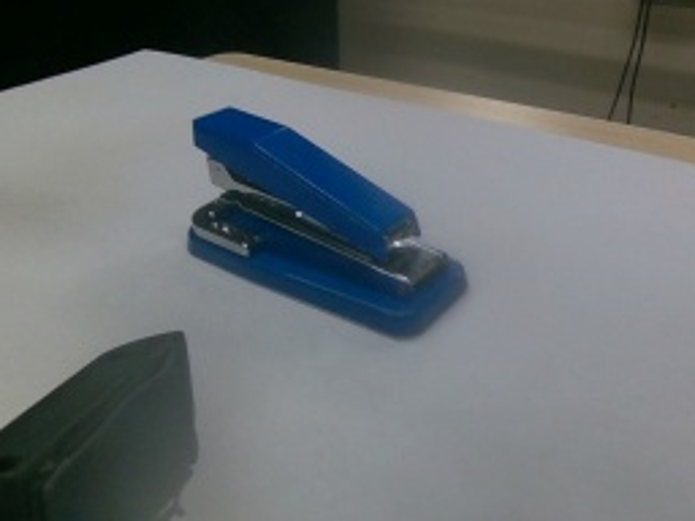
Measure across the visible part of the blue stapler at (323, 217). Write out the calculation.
Real span ≈ 5.8 cm
Edge pixels: (290, 294), (346, 167)
Span in the image = √((346 - 290)² + (294 - 167)²) = 139 px
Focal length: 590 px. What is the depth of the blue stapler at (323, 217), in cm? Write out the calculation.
Depth = focal length × real span / span in the image = 590 × 5.8 / 139 = 24.6 cm
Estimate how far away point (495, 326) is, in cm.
23.5
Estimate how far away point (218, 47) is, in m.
1.041
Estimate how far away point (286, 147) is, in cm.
24.7
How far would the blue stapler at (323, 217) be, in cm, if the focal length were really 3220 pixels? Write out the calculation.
Depth = focal length × real span / span in the image = 3220 × 5.8 / 139 = 134.4 cm
